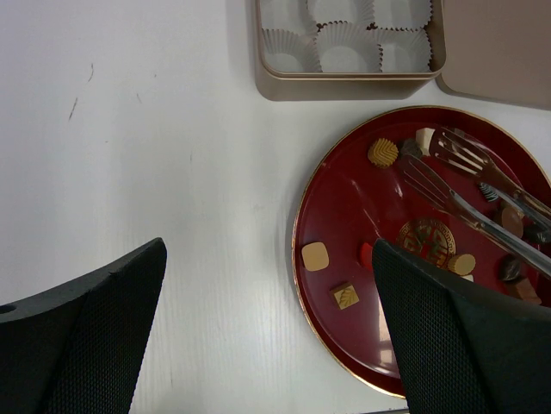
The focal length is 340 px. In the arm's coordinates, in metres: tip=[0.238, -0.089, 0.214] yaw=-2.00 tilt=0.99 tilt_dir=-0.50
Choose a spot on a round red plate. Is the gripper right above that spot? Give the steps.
Round red plate: pixel (356, 203)
Going straight down, the gripper lands at: (249, 248)
Gap right in the picture ≈ 0.113 m
Gap up in the picture ≈ 0.047 m
Picture right, in the arm's axes = (cos(yaw), sin(yaw)) = (cos(-2.00), sin(-2.00)) = (-0.416, -0.909)
Picture up, in the arm's axes = (-sin(yaw), cos(yaw)) = (0.909, -0.416)
Move = gap right × picture right + gap up × picture up = 0.113 × (-0.416, -0.909) + 0.047 × (0.909, -0.416) = (-0.004, -0.122) m
Target = tip + move = (0.238, -0.089) + (-0.004, -0.122) = (0.234, -0.211) m
Distance to move = √((-0.004)² + (-0.122)²) = 0.122 m
Lined up (within 0.02 m)? 0.122 ≥ 0.02, so no
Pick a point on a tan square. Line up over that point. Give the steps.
Tan square: pixel (314, 252)
Going straight down, the gripper lands at: (249, 248)
Gap right in the picture ≈ 0.065 m
Gap up in the picture ≈ -0.004 m
Picture right, in the arm's axes = (cos(yaw), sin(yaw)) = (cos(-2.00), sin(-2.00)) = (-0.416, -0.909)
Picture up, in the arm's axes = (-sin(yaw), cos(yaw)) = (0.909, -0.416)
Move = gap right × picture right + gap up × picture up = 0.065 × (-0.416, -0.909) + (-0.004) × (0.909, -0.416) = (-0.031, -0.057) m
Target = tip + move = (0.238, -0.089) + (-0.031, -0.057) = (0.207, -0.146) m
Distance to move = √((-0.031)² + (-0.057)²) = 0.065 m
Lined up before moving (within 0.02 m)? 0.065 ≥ 0.02, so no
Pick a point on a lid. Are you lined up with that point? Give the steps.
Lid: pixel (498, 60)
Going straight down, the gripper lands at: (249, 248)
Gap right in the picture ≈ 0.288 m
Gap up in the picture ≈ 0.215 m
Picture right, in the arm's axes = (cos(yaw), sin(yaw)) = (cos(-2.00), sin(-2.00)) = (-0.416, -0.909)
Picture up, in the arm's axes = (-sin(yaw), cos(yaw)) = (0.909, -0.416)
Move = gap right × picture right + gap up × picture up = 0.288 × (-0.416, -0.909) + 0.215 × (0.909, -0.416) = (0.076, -0.351) m
Target = tip + move = (0.238, -0.089) + (0.076, -0.351) = (0.314, -0.440) m
Distance to move = √(0.076² + (-0.351)²) = 0.359 m
Lined up (within 0.02 m)? 0.359 ≥ 0.02, so no
